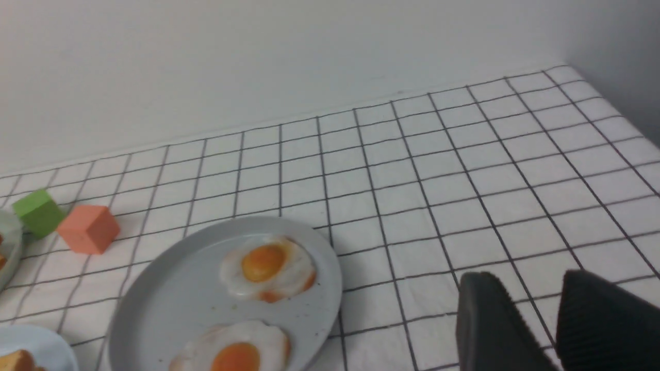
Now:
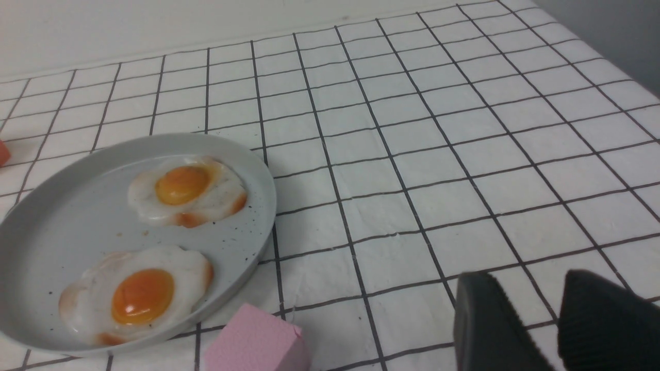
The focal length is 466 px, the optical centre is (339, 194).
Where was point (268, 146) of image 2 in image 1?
[332, 224]
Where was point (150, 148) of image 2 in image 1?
[235, 229]
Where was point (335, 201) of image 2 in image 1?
[391, 280]
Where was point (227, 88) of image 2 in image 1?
[296, 165]
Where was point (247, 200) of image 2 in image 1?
[316, 277]
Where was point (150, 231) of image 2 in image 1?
[237, 305]
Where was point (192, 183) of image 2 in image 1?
[271, 262]
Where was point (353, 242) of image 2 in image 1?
[407, 321]
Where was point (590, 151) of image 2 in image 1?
[626, 236]
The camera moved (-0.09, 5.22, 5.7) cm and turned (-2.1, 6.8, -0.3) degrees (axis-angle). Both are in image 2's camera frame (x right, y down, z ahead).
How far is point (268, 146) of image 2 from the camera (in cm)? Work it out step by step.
Same point in image 1: (332, 224)
Lens distortion: small
With the camera's turn undone = (332, 224) rotated by (2.1, -6.8, 0.3) degrees = (276, 207)
Shift in y = 207 − 146 = 61 px
Pixels from centre = 207 − 194 = 13 px
Depth = (focal length × move down − pixels from centre × move ahead) / shift = (466 × 5.22 − 13 × 5.7) / 61 = (2432.52 − 74.1) / 61 = 2358.42 / 61 = 38.7 cm
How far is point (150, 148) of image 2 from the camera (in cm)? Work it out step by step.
Same point in image 1: (235, 229)
Lens distortion: small
With the camera's turn undone = (235, 229) rotated by (2.1, -6.8, 0.3) degrees = (175, 212)
Shift in y = 212 − 148 = 64 px
Pixels from centre = 212 − 194 = 18 px
Depth = (focal length × move down − pixels from centre × move ahead) / shift = (466 × 5.22 − 18 × 5.7) / 64 = (2432.52 − 102.6) / 64 = 2329.92 / 64 = 36.4 cm
